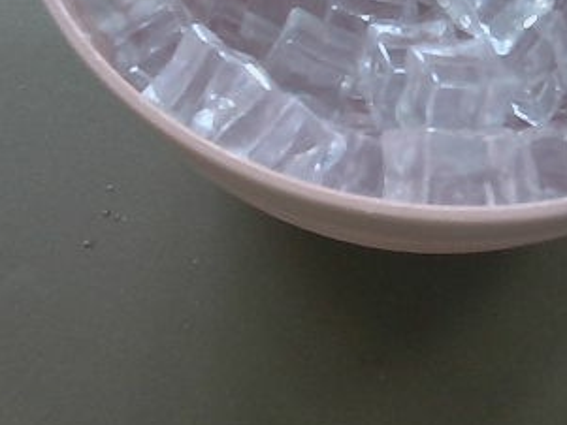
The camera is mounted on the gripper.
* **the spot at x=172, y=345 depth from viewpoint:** 10.1 in
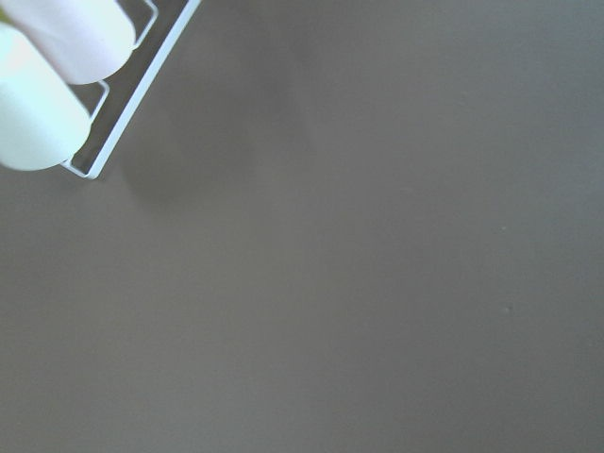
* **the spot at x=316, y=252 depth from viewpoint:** 15.7 in
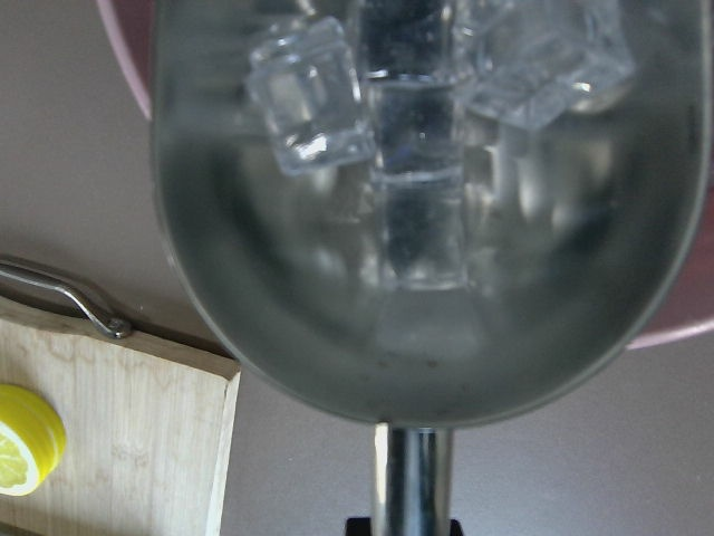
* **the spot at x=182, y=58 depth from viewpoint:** 4.4 in
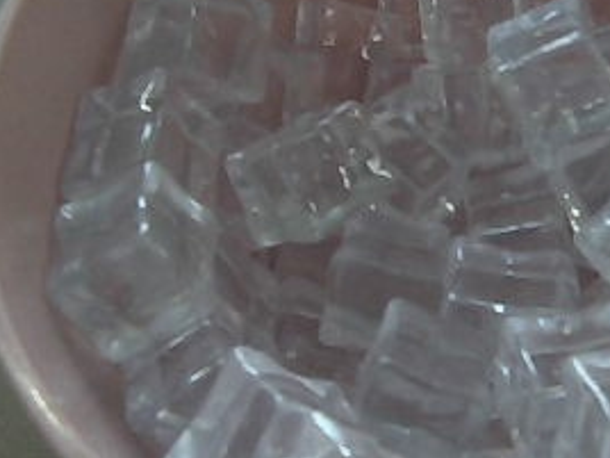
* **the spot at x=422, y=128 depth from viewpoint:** 8.7 in
